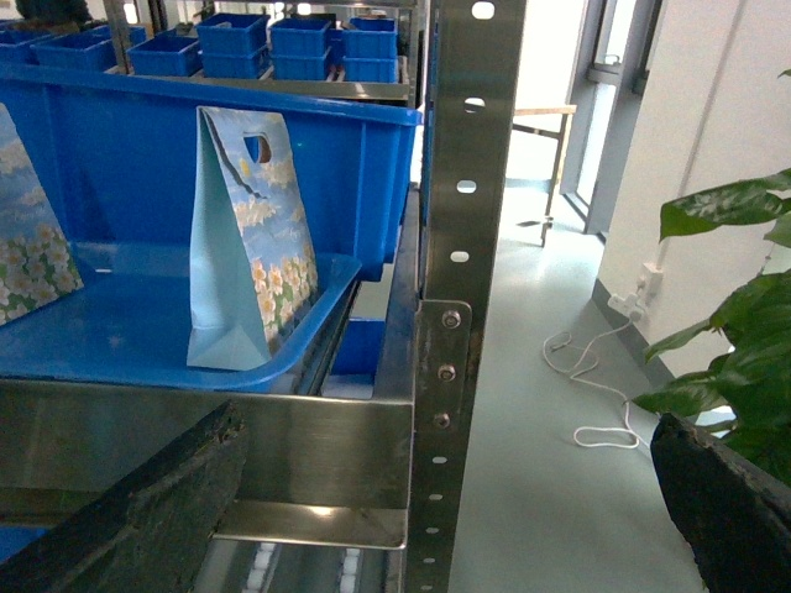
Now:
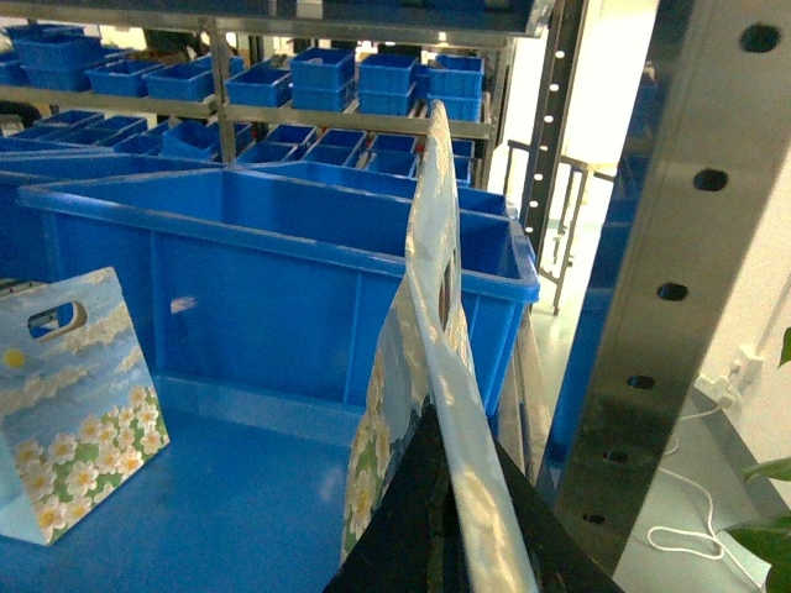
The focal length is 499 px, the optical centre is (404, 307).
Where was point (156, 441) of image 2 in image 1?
[69, 282]
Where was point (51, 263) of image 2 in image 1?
out of view
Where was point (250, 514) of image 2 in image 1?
[164, 321]
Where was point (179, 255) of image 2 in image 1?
[76, 112]
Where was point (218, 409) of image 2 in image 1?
[131, 266]
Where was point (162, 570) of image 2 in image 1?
[80, 352]
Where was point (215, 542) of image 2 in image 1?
[131, 337]
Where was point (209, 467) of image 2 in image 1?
[124, 299]
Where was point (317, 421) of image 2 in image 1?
hidden
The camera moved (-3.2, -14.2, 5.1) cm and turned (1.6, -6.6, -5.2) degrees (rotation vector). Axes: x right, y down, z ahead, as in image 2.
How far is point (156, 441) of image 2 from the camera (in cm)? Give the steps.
Same point in image 1: (69, 282)
Lens distortion: small
Corrected for the turn = (69, 282) rotated by (-1.6, 6.6, 5.2) degrees = (150, 271)
Disparity in y = 271 − 441 = -170 px
Pixels from centre = 271 − 307 = -36 px
Depth = (focal length × move down − pixels from centre × move ahead) / disparity = (499 × (-14.2) − (-36) × 5.1) / (-170) = (-7085.8 − (-183.6)) / (-170) = -6902.2 / (-170) = 40.6 cm
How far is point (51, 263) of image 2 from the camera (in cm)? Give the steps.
Same point in image 1: out of view, so can't triangulate
Estimated depth ≈ 46.5 cm
